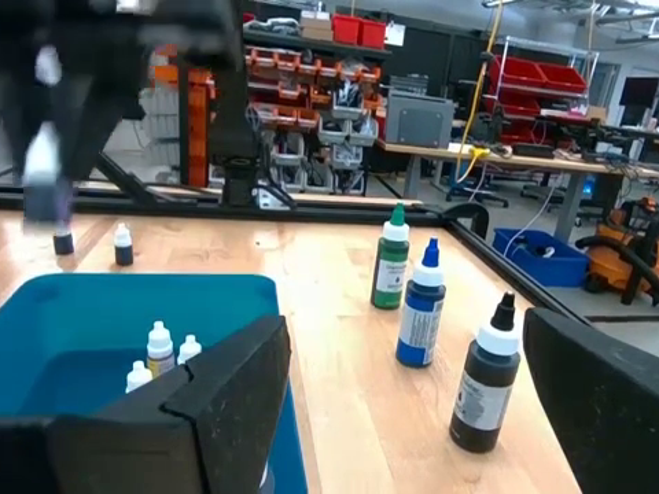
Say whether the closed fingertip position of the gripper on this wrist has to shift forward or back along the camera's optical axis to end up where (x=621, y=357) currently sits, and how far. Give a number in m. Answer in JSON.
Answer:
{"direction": "back", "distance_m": 0.036}

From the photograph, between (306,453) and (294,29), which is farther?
(294,29)

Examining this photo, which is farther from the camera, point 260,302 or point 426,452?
point 260,302

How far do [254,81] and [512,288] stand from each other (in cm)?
183.9

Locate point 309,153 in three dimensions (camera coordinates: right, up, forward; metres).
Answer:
(-0.095, 0.475, 2.268)

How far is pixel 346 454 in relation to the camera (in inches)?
11.81

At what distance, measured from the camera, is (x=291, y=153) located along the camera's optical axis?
226.5 cm

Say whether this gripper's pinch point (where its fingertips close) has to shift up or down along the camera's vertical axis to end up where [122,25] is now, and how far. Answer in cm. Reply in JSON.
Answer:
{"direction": "up", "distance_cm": 12.7}

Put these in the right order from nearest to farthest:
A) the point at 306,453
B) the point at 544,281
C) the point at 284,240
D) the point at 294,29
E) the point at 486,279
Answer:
the point at 306,453
the point at 486,279
the point at 284,240
the point at 294,29
the point at 544,281

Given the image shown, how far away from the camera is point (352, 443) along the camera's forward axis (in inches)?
12.17

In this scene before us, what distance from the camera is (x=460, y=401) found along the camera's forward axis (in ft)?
1.014

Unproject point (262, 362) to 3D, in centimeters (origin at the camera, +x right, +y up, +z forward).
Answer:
(-1.2, -2.1, 8.3)

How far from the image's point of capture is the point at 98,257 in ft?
1.818

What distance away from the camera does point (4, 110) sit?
0.715 ft

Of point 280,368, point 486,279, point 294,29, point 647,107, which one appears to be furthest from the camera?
point 647,107

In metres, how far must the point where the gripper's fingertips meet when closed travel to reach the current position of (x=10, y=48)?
0.229

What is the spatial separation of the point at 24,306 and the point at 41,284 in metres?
0.022

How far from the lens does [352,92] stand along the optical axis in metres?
2.116

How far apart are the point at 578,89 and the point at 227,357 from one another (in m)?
4.009

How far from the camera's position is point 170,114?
255.4cm

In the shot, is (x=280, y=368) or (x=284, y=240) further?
(x=284, y=240)

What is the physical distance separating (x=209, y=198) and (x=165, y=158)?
2.103m

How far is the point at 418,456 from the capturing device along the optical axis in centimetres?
30.3

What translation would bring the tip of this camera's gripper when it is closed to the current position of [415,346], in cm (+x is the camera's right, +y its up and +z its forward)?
(5.8, -7.0, 28.4)

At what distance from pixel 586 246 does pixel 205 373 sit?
9.775 ft

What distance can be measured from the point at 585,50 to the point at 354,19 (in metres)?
3.537

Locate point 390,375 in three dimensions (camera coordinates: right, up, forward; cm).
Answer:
(5.4, -11.2, 38.5)
